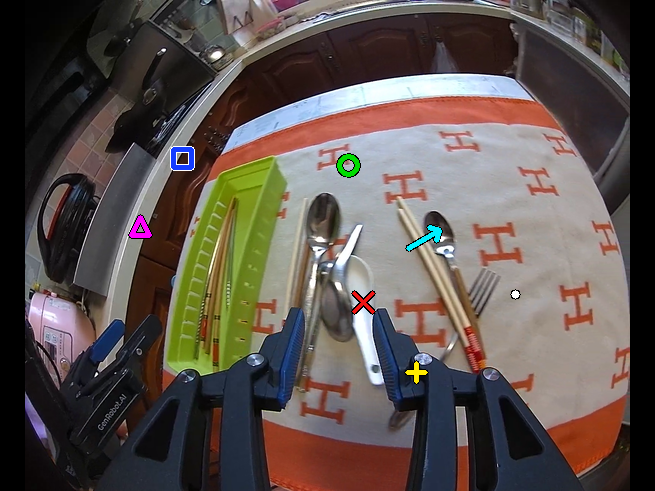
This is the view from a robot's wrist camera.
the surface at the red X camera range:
0.208 m
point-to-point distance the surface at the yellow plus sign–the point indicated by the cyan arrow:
0.164 m
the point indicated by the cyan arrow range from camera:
0.205 m
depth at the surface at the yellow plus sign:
0.072 m
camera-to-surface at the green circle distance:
0.286 m
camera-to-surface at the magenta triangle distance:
0.341 m
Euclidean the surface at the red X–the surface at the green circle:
0.180 m
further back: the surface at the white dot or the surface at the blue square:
The surface at the blue square
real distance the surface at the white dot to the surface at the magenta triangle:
0.599 m
